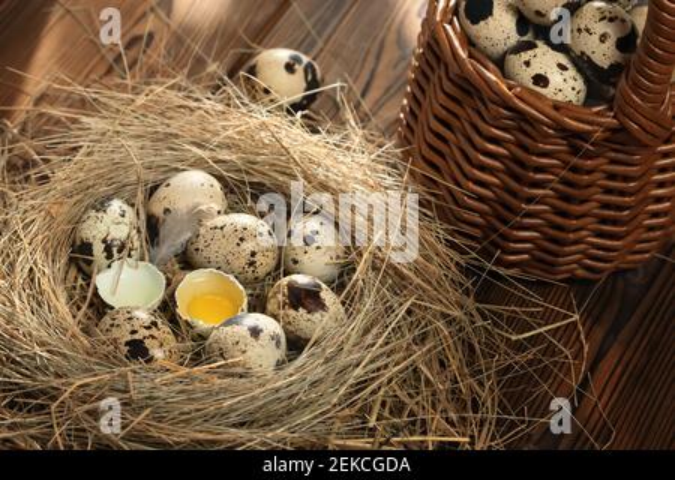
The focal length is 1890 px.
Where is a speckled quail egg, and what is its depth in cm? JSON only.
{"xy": [234, 246], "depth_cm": 68.3}
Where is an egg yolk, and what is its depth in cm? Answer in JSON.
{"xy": [212, 309], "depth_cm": 68.1}
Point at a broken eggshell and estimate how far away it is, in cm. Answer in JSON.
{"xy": [131, 285], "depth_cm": 68.4}
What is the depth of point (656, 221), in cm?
69.7
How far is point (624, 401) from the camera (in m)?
0.686
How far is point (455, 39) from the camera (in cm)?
67.0
